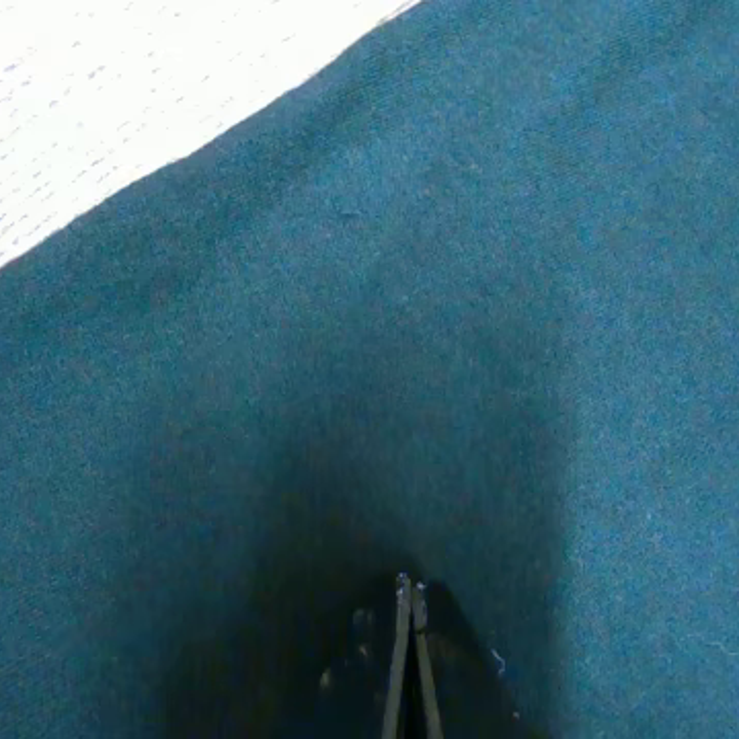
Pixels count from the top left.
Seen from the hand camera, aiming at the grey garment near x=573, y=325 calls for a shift up.
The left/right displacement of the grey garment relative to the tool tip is 2.8 cm right.
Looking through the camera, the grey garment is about 11.2 cm away.
